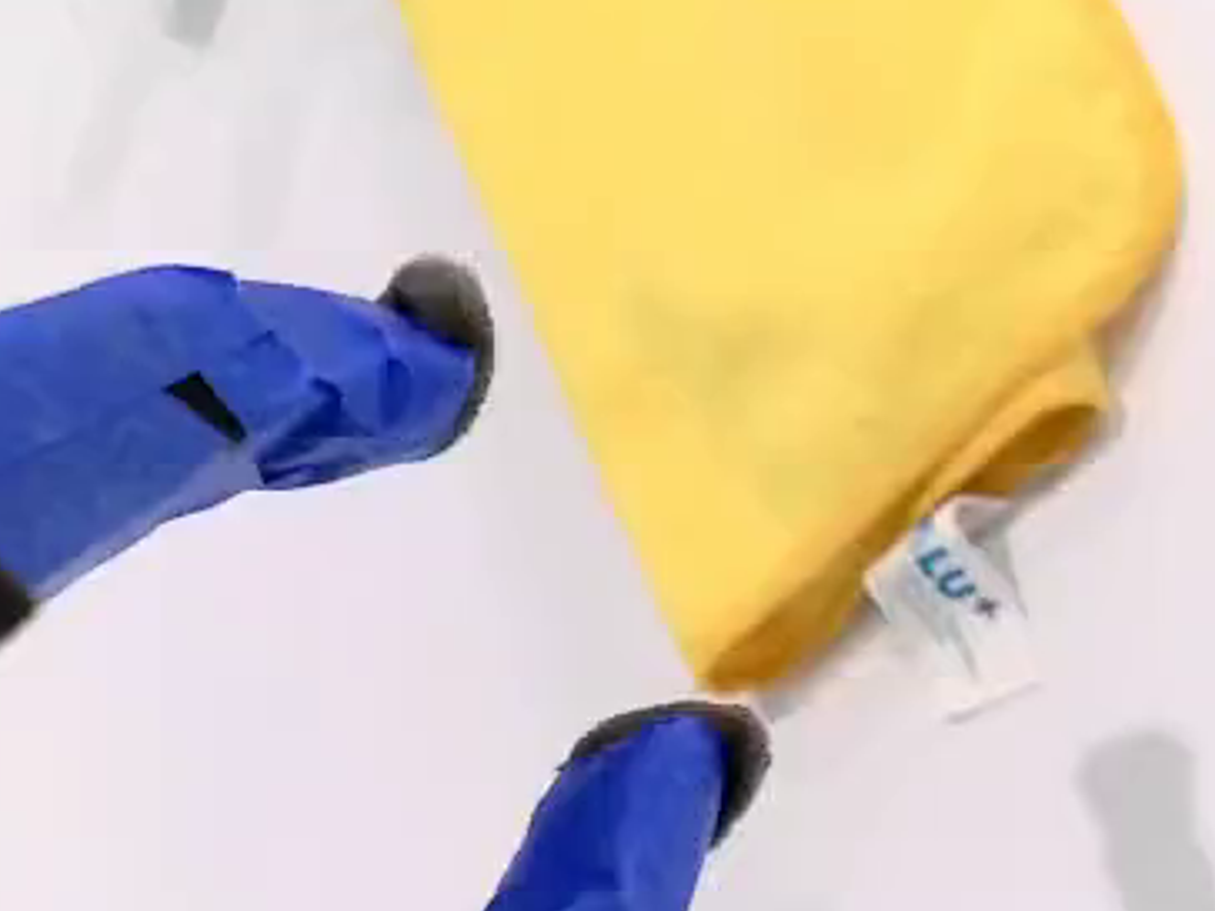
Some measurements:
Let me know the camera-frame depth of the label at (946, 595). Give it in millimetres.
About 234 millimetres from the camera.

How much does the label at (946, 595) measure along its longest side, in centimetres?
Approximately 3.0 centimetres.

